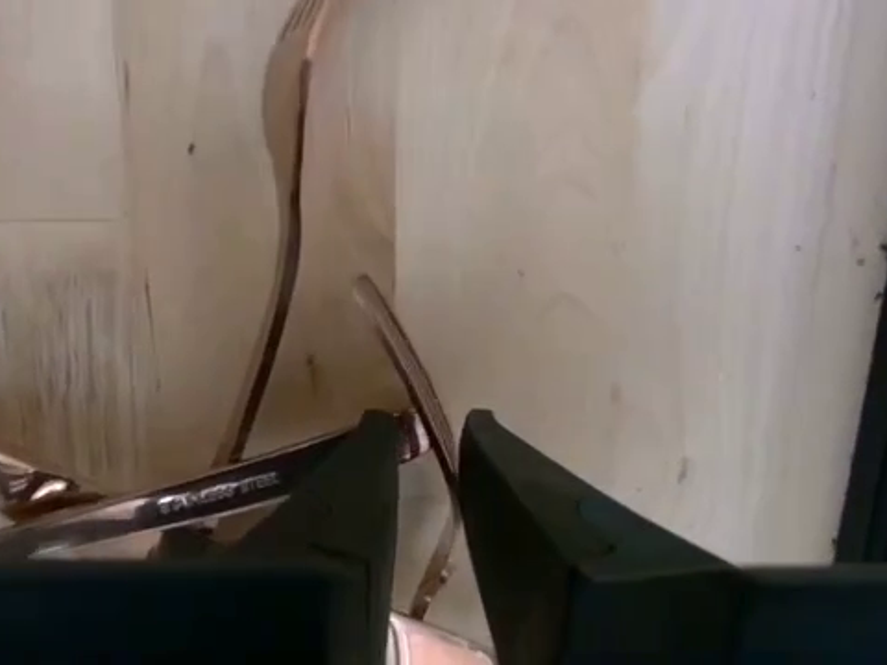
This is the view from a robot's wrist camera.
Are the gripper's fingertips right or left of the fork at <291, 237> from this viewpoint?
right
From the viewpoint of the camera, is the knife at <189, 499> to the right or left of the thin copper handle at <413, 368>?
left
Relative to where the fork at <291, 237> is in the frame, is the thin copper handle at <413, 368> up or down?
down
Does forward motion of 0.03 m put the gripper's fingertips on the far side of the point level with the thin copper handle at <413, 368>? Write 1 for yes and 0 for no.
1
